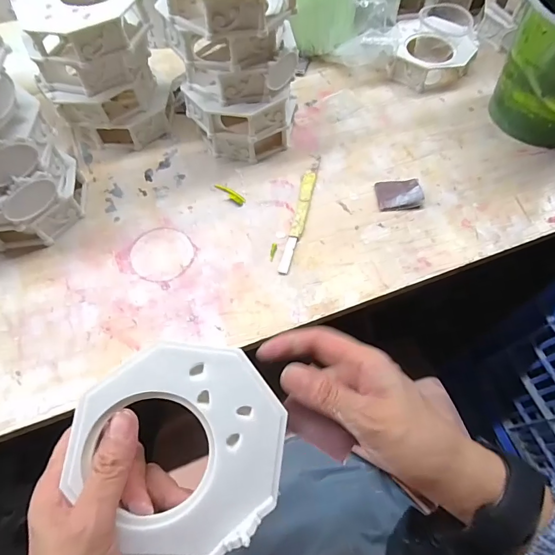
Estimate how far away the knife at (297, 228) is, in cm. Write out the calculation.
Opposite edges: (312, 169), (283, 275)
Real size across the view: about 11.9 cm
Size in the image = sqrt((312 - 283)^2 + (275 - 169)^2) = 110 px
Focal length: about 380 px
Distance = focal length * real size / size in the image = 380 * 11.9 / 110 = 41.1 cm
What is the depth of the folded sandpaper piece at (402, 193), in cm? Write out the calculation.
Opposite edges: (376, 197), (423, 192)
Real size across the view: about 5.4 cm
Size in the image = sqrt((423 - 376)^2 + (197 - 192)^2) = 47 px
Distance = focal length * real size / size in the image = 380 * 5.4 / 47 = 43.7 cm
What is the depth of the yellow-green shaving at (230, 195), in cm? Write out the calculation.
Opposite edges: (215, 184), (244, 203)
Real size across the view: about 3.9 cm
Size in the image = sqrt((244 - 215)^2 + (203 - 184)^2) = 35 px
Distance = focal length * real size / size in the image = 380 * 3.9 / 35 = 42.3 cm
